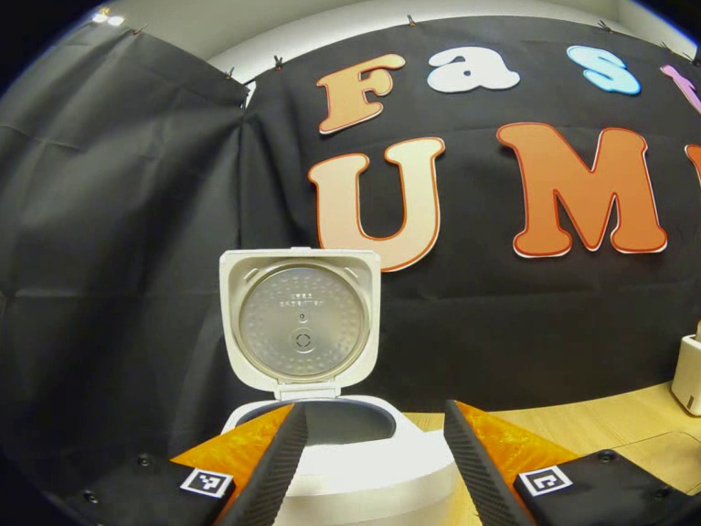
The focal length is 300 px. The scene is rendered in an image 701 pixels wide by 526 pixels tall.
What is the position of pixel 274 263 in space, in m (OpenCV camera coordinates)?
(-0.108, 0.001, 0.406)

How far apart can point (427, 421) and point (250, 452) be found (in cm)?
58.8

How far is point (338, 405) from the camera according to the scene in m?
0.405

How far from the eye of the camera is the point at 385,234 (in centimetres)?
59.5

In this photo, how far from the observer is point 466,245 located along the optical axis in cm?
51.5

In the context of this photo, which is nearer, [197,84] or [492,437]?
[492,437]

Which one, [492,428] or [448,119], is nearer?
[492,428]

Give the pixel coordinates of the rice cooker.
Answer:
(354,488)

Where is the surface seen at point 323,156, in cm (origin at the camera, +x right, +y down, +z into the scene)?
(-7.2, -31.5, 71.7)

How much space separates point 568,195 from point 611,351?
1.263ft

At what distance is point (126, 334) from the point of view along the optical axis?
49.8 centimetres

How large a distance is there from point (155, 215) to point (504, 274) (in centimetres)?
80.3

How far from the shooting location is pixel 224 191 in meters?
0.821

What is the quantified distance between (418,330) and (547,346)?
11.02 inches

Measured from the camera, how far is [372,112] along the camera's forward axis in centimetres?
65.5

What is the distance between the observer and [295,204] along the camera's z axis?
2.581 feet

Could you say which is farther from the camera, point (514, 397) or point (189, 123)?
point (189, 123)

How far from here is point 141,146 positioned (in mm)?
578
